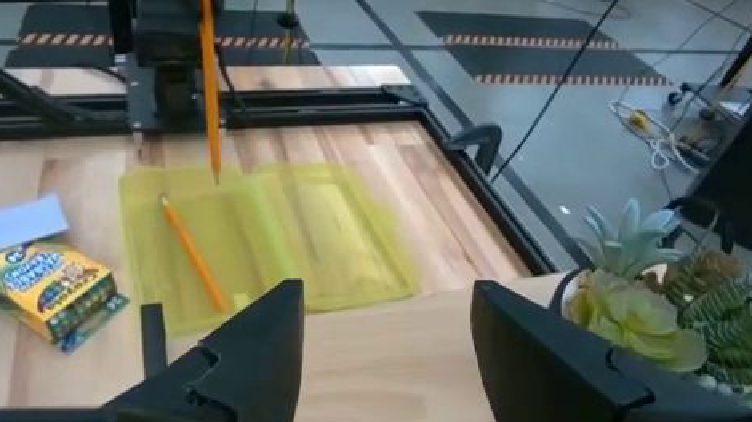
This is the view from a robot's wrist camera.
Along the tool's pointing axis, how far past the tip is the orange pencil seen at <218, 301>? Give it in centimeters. 34.1cm
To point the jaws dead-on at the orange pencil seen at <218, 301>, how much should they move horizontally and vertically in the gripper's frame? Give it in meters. 0.133m to the left, 0.203m down
